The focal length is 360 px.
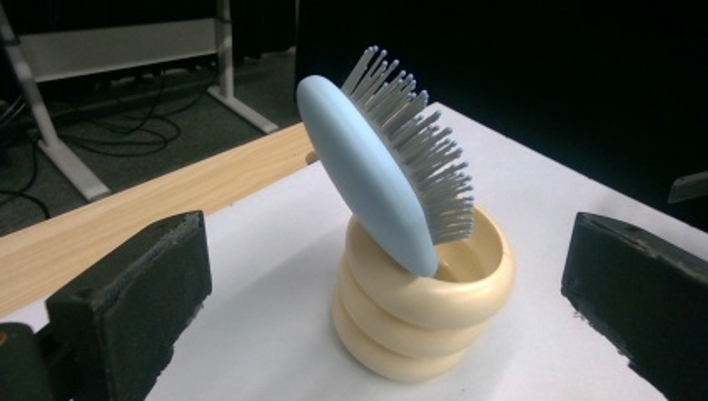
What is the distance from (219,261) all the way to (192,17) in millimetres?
1545

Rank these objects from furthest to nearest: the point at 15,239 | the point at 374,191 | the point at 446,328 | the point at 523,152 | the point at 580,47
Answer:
1. the point at 580,47
2. the point at 523,152
3. the point at 15,239
4. the point at 446,328
5. the point at 374,191

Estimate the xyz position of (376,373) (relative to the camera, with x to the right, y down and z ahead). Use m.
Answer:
(0.015, 0.116, 0.242)

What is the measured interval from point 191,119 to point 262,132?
1.081ft

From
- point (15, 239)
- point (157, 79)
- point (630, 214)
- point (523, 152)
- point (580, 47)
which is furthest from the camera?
point (157, 79)

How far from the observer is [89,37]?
123.9cm

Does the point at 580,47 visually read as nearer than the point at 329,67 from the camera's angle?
Yes

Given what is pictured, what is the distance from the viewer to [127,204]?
13.34 inches

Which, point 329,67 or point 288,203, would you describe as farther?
point 329,67

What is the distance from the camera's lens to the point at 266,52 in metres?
2.221

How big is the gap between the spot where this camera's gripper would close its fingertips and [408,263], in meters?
0.049

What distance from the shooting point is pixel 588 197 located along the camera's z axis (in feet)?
1.492

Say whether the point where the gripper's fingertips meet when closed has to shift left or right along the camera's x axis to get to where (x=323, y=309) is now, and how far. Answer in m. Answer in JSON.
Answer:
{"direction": "left", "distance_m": 0.033}

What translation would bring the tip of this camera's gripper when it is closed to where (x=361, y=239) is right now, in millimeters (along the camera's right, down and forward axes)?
(-6, 14, 88)

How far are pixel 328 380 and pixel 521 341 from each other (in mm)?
155

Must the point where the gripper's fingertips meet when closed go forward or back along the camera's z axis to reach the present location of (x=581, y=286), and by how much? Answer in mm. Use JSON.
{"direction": "back", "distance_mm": 31}

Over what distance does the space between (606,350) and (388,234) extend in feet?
0.896

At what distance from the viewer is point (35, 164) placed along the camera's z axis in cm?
126.5

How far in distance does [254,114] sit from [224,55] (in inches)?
10.86

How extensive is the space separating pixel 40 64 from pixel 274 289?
141.7 centimetres

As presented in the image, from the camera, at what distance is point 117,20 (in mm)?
1301

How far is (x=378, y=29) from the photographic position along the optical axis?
1.308 metres

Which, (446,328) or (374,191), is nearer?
(374,191)

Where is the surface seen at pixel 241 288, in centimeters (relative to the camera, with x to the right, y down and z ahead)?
(-8.5, 6.6, 27.1)

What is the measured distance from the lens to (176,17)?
1.431 metres

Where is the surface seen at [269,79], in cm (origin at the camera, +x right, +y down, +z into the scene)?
(-47.2, -67.7, 201.9)

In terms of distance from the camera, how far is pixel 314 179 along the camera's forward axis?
384mm
